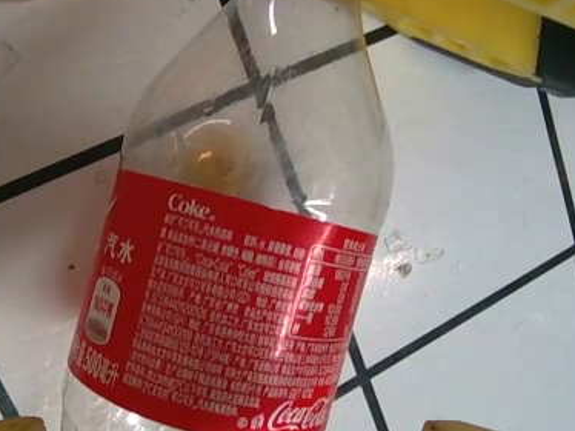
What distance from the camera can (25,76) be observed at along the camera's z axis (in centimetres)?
14.8

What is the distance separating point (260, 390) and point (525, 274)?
0.476ft

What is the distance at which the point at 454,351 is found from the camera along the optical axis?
0.219m

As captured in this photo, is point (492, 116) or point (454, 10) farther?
point (492, 116)

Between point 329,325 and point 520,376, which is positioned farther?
point 520,376

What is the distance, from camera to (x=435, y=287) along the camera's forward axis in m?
0.212

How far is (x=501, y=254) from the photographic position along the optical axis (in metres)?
0.223

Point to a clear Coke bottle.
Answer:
(243, 300)

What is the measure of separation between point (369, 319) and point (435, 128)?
66 mm

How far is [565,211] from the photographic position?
23.3cm

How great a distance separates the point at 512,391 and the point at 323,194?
152mm

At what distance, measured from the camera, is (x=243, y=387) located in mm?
114

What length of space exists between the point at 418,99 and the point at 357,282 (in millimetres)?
91

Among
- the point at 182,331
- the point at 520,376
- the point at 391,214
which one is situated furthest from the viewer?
the point at 520,376

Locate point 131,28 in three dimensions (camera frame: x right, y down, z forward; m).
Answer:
(-0.042, -0.050, 0.159)

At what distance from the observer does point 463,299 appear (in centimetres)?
21.8

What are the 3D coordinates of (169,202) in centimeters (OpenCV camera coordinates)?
(-2.2, -0.2, 11.4)

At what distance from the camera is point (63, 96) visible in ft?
0.502
